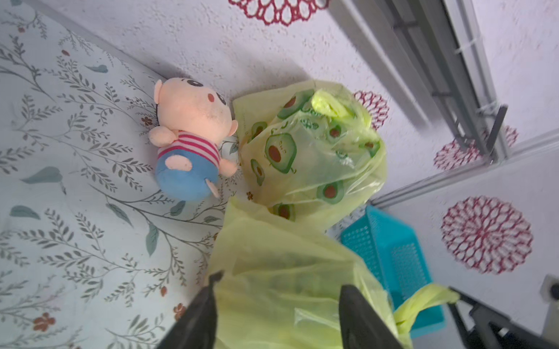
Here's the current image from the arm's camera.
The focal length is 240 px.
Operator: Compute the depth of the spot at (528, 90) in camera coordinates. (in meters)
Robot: approx. 0.504m
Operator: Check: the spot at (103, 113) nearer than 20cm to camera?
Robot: no
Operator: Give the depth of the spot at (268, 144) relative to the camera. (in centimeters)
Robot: approx. 38.2cm
